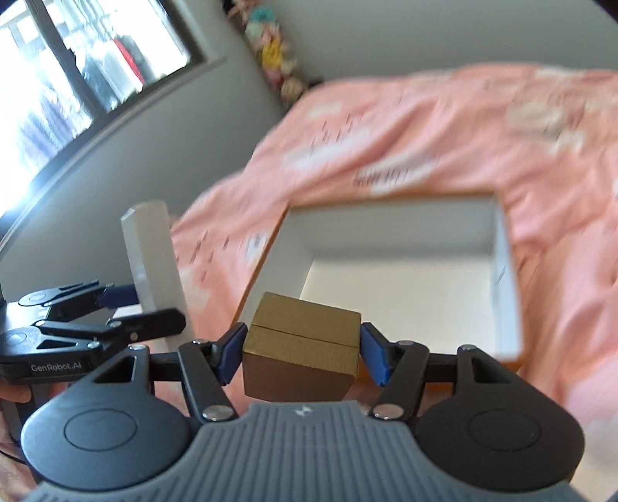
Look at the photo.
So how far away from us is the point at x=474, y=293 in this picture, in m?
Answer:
0.333 m.
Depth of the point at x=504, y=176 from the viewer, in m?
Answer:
0.370 m.
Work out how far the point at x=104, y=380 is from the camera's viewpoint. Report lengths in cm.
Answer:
6.2 cm.
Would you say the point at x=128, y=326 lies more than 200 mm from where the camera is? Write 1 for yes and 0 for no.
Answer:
0
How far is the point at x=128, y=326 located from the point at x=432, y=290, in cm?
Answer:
35.5 cm.
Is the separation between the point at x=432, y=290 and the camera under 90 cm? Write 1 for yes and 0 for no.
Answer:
1
